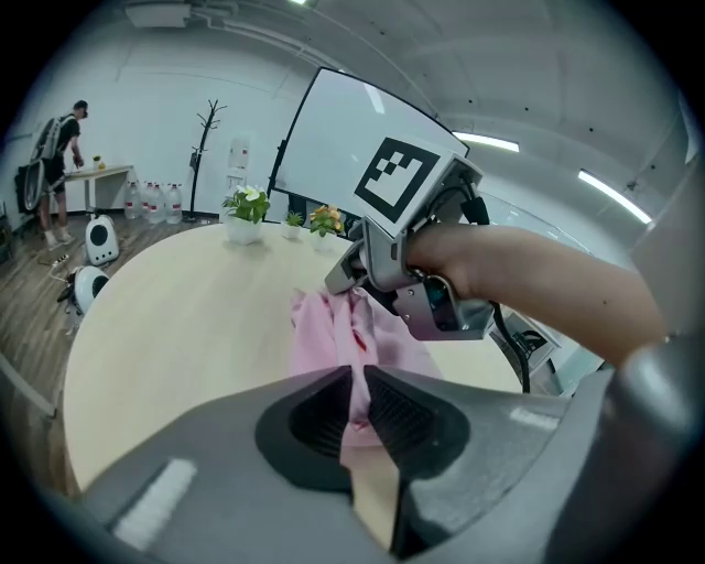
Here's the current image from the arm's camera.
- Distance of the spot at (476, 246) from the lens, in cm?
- 11.0 cm
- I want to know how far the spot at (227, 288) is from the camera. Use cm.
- 23.2 cm
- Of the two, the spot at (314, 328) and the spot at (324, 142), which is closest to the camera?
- the spot at (314, 328)
